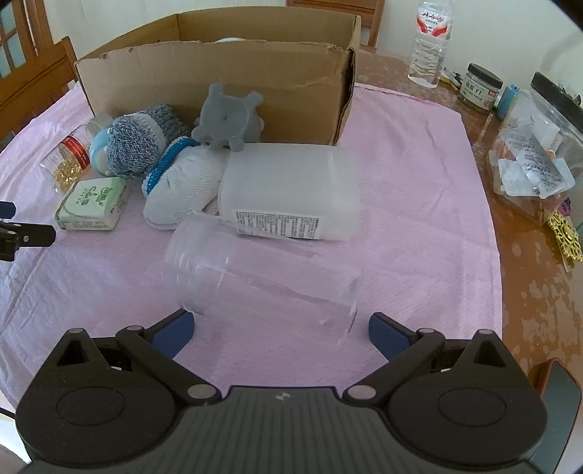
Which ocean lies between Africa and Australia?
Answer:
The Indian Ocean lies between Africa and Australia.
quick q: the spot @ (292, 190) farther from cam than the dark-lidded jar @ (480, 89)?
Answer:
No
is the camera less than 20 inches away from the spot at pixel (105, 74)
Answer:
Yes
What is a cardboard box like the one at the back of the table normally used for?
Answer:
It is normally used for storing or carrying things.
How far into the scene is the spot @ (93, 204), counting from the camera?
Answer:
Approx. 6.7 inches
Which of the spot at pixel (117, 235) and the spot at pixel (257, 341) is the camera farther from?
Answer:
The spot at pixel (117, 235)
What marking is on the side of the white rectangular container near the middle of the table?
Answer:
A printed label with small dark text
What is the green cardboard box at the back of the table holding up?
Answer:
The cardboard box is brown, not green.
